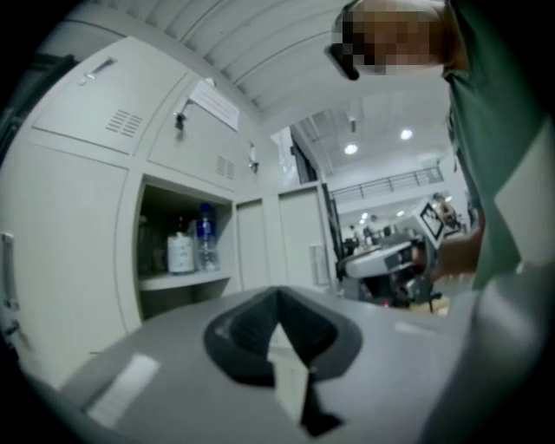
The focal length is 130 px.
Can you tell how far point (218, 112) is from the camera? Roughly is fine. Write numbers in words.
=> fourteen inches
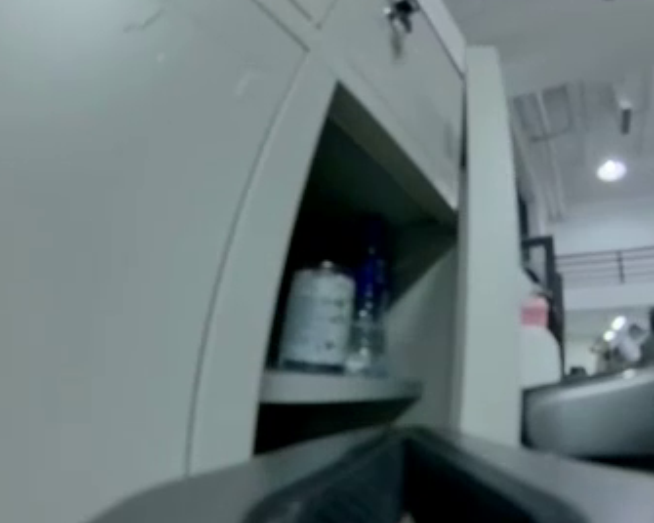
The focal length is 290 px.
Can you tell how far point (192, 393) is from the camera? Roughly is fine. Write numbers in words.
=> five inches
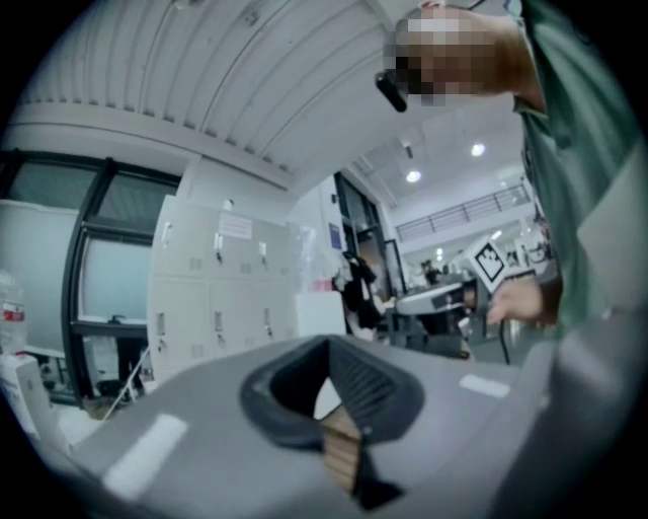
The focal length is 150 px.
Can you tell how far point (391, 192) is from the camera? Roughly is fine. Write numbers in words.
=> two hundred thirty inches
